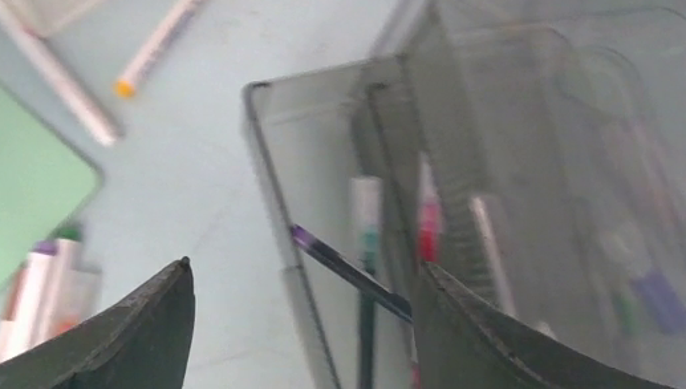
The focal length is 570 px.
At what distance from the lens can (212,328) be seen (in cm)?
33.8

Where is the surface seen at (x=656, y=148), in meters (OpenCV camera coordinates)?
(0.177, -0.026, 0.334)

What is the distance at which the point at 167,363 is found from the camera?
11.6 centimetres

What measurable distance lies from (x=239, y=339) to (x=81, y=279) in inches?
3.89

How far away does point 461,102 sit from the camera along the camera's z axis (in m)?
0.231

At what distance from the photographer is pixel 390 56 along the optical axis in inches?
11.17

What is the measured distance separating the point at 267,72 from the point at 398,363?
205 millimetres

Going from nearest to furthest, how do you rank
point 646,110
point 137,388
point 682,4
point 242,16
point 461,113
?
point 137,388
point 461,113
point 682,4
point 646,110
point 242,16

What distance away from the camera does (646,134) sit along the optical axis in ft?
1.096

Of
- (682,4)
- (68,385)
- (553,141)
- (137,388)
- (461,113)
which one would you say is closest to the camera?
(68,385)

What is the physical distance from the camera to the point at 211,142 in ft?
1.186

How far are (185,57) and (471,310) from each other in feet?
1.018

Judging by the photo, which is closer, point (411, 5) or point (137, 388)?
point (137, 388)

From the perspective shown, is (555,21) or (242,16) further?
(242,16)

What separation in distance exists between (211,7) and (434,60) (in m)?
0.197

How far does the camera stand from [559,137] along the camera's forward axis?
0.272 m

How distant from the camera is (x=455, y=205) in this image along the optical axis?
252 millimetres

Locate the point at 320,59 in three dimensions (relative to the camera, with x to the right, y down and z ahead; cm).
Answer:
(-1.6, -9.1, 38.8)

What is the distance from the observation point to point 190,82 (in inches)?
14.42

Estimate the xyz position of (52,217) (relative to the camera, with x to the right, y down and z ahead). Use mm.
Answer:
(-173, 13, 330)

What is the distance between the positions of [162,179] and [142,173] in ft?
0.042

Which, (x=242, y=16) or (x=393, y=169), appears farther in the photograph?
(x=242, y=16)

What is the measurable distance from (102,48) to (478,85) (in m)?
0.248
